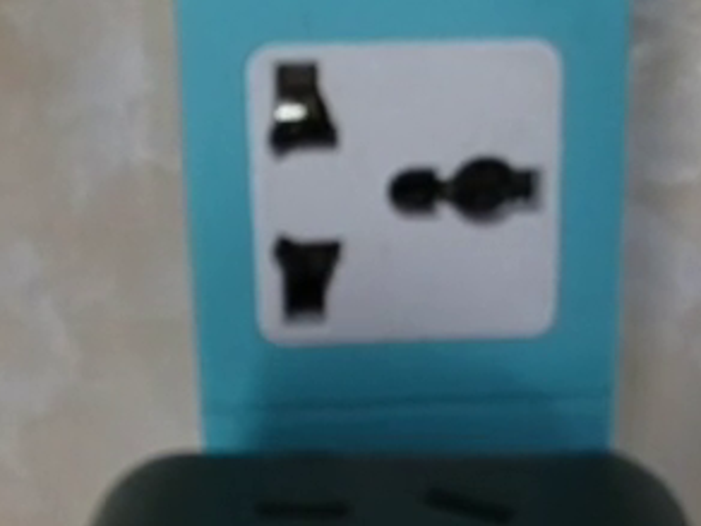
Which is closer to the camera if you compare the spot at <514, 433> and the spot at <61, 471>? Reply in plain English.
Between the spot at <514, 433> and the spot at <61, 471>, the lens is nearest to the spot at <514, 433>.
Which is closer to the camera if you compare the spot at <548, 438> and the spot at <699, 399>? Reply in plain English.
Between the spot at <548, 438> and the spot at <699, 399>, the lens is nearest to the spot at <548, 438>.
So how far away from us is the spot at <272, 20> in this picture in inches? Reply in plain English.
The depth of the spot at <272, 20> is 5.0 inches.
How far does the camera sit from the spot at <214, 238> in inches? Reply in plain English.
The picture puts the spot at <214, 238> at a depth of 5.2 inches.
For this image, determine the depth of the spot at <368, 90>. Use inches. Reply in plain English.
From where the picture was taken, the spot at <368, 90> is about 5.1 inches away.
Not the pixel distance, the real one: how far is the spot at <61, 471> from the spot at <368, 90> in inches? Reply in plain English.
In the real scene, the spot at <61, 471> and the spot at <368, 90> are separated by 3.1 inches, point to point.
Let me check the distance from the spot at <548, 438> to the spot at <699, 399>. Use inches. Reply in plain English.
The real-world distance between the spot at <548, 438> and the spot at <699, 399> is approximately 1.7 inches.
